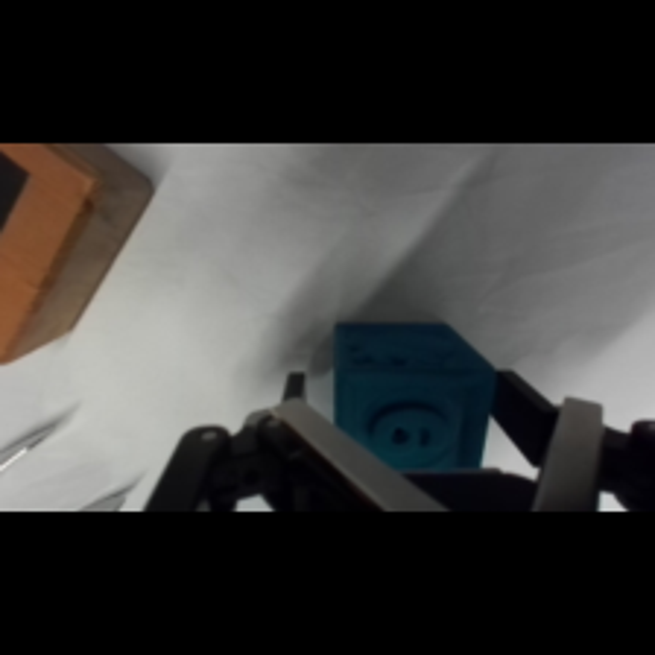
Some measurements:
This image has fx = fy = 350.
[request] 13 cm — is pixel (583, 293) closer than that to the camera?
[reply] No.
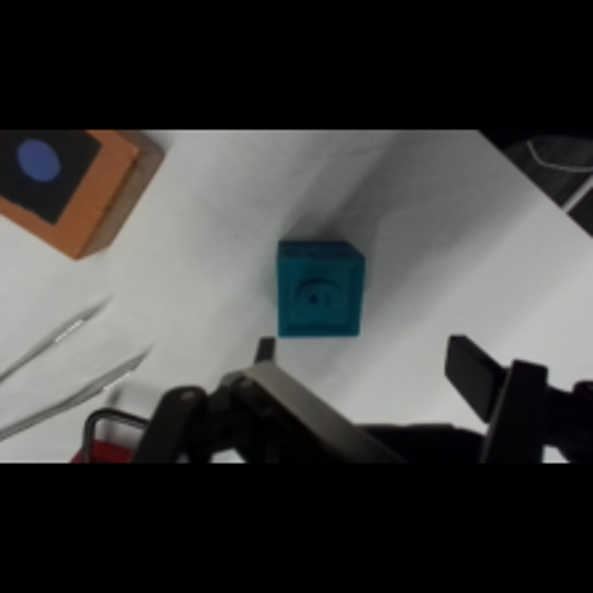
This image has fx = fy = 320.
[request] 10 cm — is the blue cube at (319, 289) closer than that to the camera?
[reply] No.
